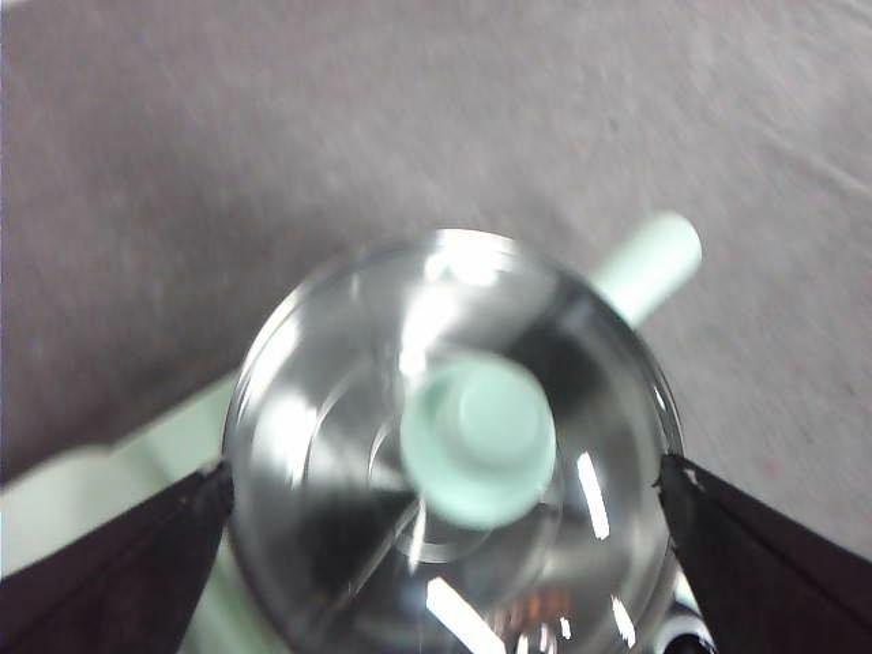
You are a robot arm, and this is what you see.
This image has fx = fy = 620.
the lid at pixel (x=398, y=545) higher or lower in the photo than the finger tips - lower
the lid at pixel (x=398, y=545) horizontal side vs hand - left
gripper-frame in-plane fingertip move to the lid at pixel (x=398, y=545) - left: 0.019 m, then down: 0.086 m
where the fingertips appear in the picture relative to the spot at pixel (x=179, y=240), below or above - below
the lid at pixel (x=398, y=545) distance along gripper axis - 0.082 m
